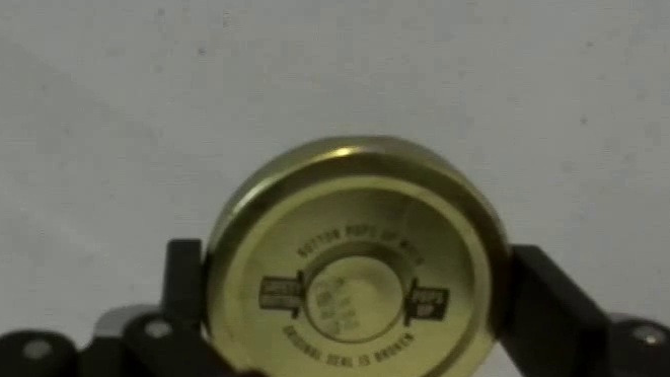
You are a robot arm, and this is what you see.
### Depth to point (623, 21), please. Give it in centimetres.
Roughly 19.4 centimetres.

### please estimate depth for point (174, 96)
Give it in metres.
Its depth is about 0.196 metres.

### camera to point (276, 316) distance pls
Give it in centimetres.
Estimated at 16.2 centimetres.

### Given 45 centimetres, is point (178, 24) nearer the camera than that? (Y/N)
Y

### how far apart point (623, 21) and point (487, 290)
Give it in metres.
Straight line: 0.078 metres.

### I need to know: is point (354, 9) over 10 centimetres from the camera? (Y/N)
Y

